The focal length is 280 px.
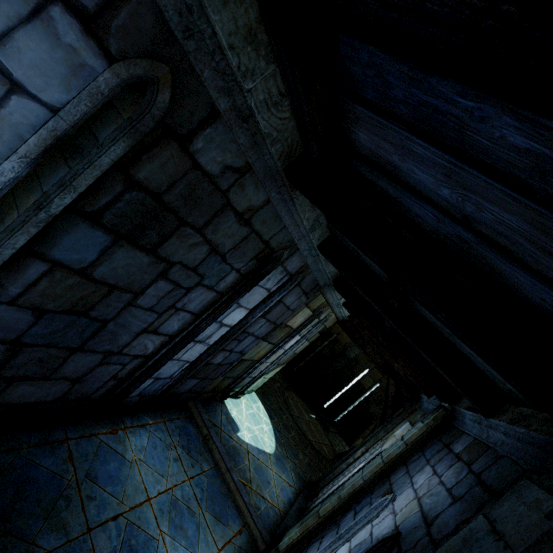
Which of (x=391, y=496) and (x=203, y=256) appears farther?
(x=391, y=496)

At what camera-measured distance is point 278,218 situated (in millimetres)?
3451

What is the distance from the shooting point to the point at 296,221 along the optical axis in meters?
3.57

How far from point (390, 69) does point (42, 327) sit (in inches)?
127

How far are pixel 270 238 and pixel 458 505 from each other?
3.20 meters

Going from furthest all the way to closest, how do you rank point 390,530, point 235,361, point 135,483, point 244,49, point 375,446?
point 375,446, point 235,361, point 135,483, point 390,530, point 244,49

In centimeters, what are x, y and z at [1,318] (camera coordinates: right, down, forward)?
(-222, 34, 223)

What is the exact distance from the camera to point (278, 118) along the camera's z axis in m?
2.27

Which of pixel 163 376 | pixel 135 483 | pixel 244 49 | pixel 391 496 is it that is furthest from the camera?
pixel 163 376

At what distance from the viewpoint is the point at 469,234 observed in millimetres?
1563

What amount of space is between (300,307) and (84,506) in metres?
4.48

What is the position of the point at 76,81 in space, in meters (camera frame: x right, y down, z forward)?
(-1.10, -1.08, 1.53)

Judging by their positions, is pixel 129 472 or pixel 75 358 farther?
pixel 129 472

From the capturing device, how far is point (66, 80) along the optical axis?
4.93ft

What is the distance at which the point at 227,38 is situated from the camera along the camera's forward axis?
1.67 meters

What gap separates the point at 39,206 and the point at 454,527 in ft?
12.5

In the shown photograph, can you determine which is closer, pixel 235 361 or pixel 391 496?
pixel 391 496

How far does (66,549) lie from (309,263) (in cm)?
450

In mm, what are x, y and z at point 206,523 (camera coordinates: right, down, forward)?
(-1097, 3844, 4309)

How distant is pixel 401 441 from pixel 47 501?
481 centimetres

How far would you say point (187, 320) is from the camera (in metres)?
3.84

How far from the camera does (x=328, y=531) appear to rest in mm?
4062

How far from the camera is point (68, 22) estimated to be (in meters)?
1.36
